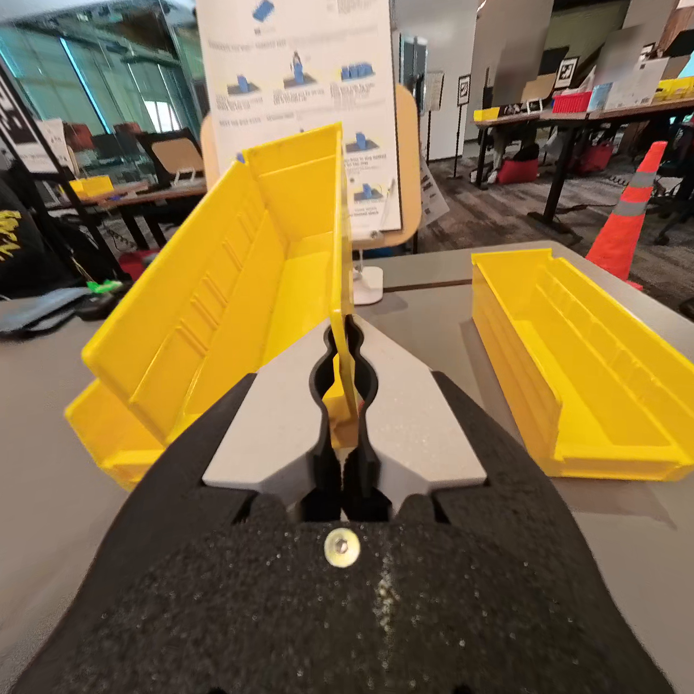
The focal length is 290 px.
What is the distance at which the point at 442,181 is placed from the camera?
4.44 meters

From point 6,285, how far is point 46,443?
1007 millimetres

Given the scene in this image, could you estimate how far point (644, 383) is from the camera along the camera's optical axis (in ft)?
0.82

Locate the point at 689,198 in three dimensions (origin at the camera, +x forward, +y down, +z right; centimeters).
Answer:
(229.9, -117.4, 270.4)

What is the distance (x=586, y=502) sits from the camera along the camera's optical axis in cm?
24.4

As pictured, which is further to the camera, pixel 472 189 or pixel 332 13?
pixel 472 189

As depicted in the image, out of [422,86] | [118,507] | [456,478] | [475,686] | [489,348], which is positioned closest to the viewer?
[475,686]

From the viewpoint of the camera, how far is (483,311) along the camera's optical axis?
393 millimetres

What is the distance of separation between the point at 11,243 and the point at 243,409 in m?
1.38

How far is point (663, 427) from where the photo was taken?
0.763 feet

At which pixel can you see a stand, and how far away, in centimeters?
(300, 94), 44.5 centimeters

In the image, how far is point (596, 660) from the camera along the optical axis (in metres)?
0.04

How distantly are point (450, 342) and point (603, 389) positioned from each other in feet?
0.59

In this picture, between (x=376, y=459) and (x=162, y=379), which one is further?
(x=162, y=379)

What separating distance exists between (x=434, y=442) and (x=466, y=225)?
3151 millimetres

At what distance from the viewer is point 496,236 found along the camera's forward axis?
8.157ft

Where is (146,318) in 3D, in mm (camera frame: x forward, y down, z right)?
(153, -15, -105)

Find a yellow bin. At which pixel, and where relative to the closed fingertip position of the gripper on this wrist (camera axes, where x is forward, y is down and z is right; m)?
[210,300], offset (0.050, -0.017, -0.094)

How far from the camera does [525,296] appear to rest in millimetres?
438

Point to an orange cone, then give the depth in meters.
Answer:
(627, 218), 1.406 meters
